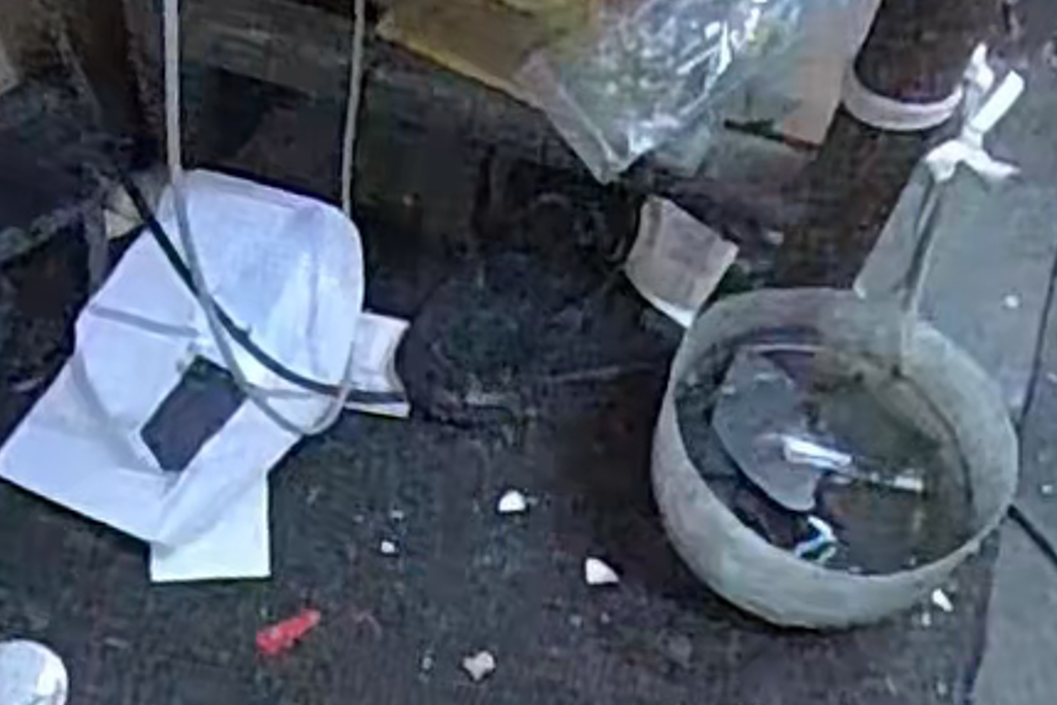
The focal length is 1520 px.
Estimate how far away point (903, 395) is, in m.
0.717
